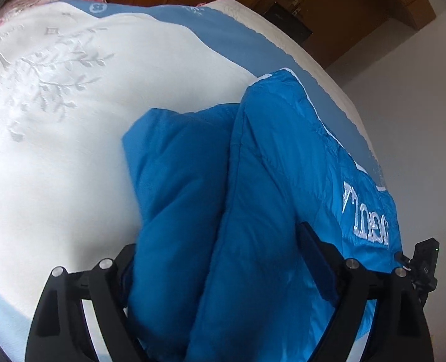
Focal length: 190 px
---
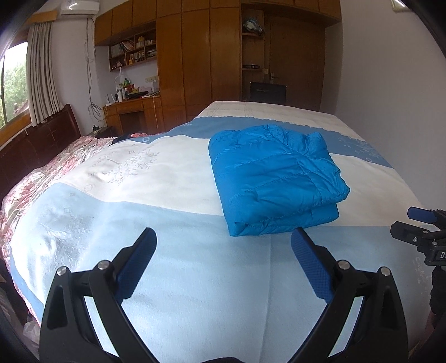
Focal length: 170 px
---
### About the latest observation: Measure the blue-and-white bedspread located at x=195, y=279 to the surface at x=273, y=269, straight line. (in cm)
11.1

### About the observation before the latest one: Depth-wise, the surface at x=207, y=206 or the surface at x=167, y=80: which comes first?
surface at x=207, y=206

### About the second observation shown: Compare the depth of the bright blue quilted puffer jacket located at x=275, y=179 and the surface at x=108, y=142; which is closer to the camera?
bright blue quilted puffer jacket located at x=275, y=179

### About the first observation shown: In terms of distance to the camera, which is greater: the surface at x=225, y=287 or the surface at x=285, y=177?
surface at x=285, y=177

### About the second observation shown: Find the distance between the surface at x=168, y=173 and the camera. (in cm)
40.1

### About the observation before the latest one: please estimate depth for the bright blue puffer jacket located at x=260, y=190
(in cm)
11.1

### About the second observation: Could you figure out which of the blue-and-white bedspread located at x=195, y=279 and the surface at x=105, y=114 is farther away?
surface at x=105, y=114

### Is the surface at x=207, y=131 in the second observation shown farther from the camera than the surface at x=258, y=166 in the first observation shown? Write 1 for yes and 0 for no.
1

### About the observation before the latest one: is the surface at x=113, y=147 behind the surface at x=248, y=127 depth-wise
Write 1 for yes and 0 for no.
0

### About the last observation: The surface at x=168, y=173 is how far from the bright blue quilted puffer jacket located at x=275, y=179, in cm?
25.9

